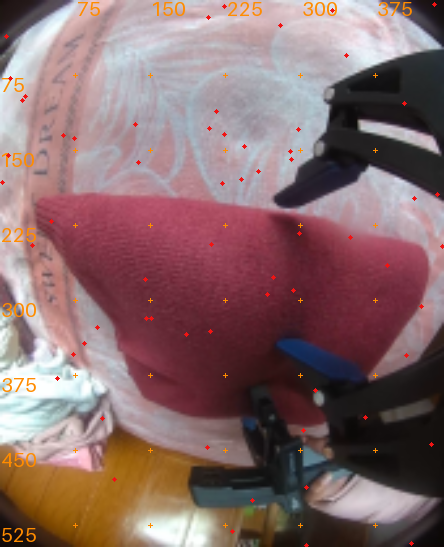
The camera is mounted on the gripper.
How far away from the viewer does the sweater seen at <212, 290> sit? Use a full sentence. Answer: The sweater seen at <212, 290> lies at roughly 10.5 cm from the camera.
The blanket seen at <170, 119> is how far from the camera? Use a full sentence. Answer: From where the picture was taken, the blanket seen at <170, 119> is about 12.7 cm away.
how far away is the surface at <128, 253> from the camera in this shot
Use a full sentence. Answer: Along the camera's viewing axis, the surface at <128, 253> is 10.8 cm out.
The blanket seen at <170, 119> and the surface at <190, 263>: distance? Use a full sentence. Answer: The distance separating the blanket seen at <170, 119> and the surface at <190, 263> is roughly 11.9 cm.
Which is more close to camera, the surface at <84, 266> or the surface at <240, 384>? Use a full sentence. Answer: Between the surface at <84, 266> and the surface at <240, 384>, the one that comes first in depth is the surface at <84, 266>.
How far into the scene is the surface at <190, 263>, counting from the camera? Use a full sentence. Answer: The surface at <190, 263> has a depth from the camera of 10.4 cm.
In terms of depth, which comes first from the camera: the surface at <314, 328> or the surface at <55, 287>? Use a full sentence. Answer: In this photo, of the surface at <314, 328> and the surface at <55, 287>, the one closer to the camera is the surface at <314, 328>.
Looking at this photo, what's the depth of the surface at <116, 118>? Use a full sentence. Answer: The distance between the lens and the surface at <116, 118> is 12.7 cm.
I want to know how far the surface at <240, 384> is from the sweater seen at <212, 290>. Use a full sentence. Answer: In the real scene, the surface at <240, 384> and the sweater seen at <212, 290> are separated by 10.6 cm, point to point.
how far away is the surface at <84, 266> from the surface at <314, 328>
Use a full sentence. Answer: The actual distance between the surface at <314, 328> and the surface at <84, 266> is close to 15.0 cm.
